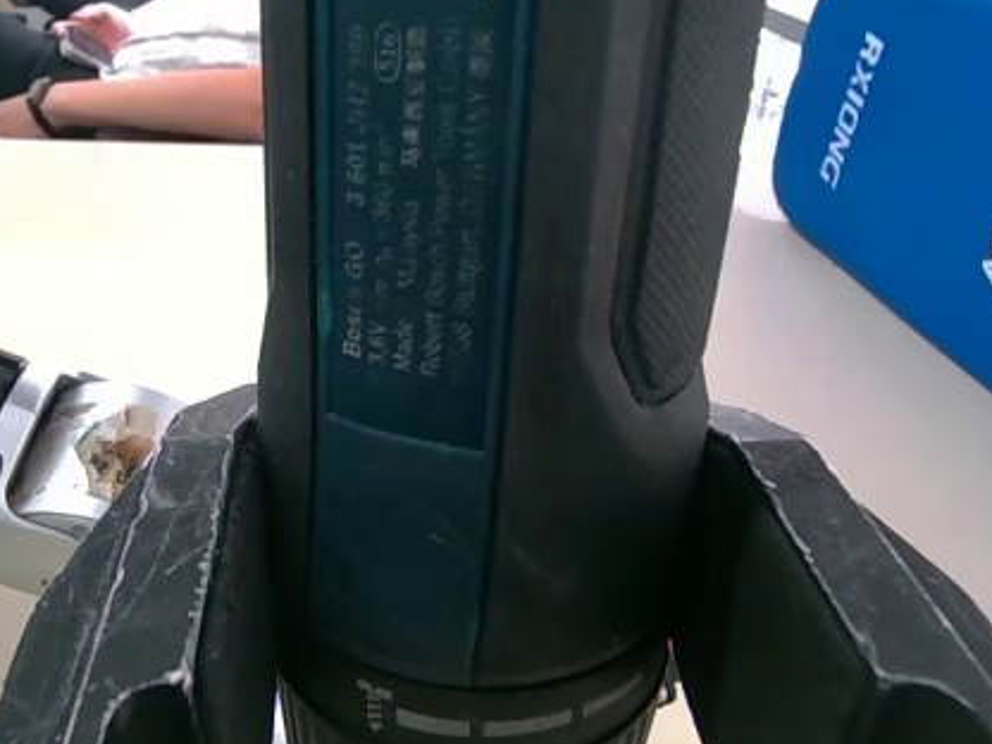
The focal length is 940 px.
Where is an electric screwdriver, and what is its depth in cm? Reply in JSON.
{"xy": [511, 20], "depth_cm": 5.7}
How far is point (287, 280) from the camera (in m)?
0.07
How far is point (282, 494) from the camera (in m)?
0.07
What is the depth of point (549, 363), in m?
0.06
